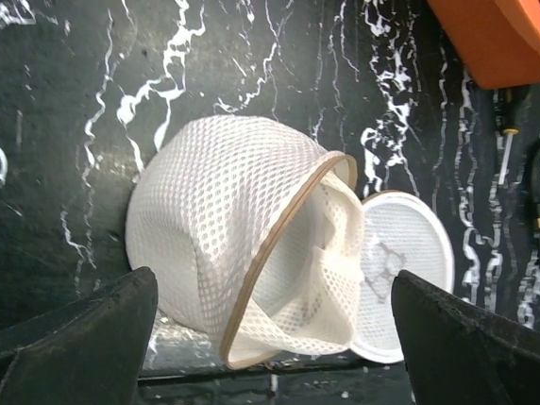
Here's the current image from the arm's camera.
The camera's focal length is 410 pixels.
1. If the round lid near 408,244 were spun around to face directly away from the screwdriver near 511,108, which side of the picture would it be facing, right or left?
left
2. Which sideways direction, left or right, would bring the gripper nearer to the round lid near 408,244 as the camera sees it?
right
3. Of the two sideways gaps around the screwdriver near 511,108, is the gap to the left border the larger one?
yes
